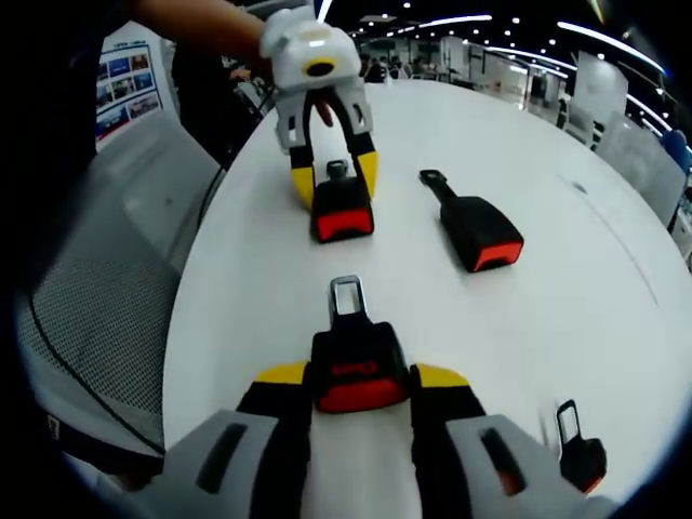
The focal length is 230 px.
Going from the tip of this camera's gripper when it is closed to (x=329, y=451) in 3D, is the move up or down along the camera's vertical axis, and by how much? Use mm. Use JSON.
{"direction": "down", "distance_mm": 43}

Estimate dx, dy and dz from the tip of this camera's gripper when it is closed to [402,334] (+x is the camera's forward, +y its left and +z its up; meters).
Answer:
(0.013, -0.027, 0.017)

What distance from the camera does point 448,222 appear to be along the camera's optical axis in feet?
0.601

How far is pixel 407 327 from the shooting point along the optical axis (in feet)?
0.465

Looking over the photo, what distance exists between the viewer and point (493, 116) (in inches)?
19.33

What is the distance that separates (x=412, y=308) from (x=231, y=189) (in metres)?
0.298

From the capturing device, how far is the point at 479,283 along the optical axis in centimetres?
15.5

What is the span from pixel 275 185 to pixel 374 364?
257mm

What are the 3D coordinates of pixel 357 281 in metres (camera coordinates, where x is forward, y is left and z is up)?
(0.157, -0.002, -0.011)

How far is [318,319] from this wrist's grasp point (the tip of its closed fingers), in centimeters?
4.6

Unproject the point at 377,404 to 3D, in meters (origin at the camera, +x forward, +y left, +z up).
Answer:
(0.097, -0.012, -0.069)

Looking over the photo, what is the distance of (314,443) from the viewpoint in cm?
9.9

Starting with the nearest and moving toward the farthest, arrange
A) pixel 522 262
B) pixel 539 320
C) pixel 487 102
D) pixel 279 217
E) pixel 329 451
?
pixel 329 451 < pixel 539 320 < pixel 522 262 < pixel 279 217 < pixel 487 102

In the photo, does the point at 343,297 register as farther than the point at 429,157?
No

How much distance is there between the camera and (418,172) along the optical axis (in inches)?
10.30

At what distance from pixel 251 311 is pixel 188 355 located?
0.069 meters

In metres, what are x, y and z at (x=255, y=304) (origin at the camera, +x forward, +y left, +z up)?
(0.164, 0.076, -0.030)

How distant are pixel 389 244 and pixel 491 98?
3.966 ft

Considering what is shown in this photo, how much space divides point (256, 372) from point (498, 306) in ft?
0.575

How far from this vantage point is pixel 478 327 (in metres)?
0.134

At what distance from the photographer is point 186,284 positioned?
0.604 ft

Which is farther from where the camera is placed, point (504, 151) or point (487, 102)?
point (487, 102)

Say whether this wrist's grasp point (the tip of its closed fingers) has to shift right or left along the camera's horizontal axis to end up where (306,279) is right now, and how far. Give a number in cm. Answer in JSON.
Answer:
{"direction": "left", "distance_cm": 4.1}

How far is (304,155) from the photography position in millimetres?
196

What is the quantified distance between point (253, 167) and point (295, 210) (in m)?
0.181

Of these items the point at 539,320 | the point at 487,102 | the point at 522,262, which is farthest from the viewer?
the point at 487,102

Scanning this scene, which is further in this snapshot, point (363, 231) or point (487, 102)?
point (487, 102)
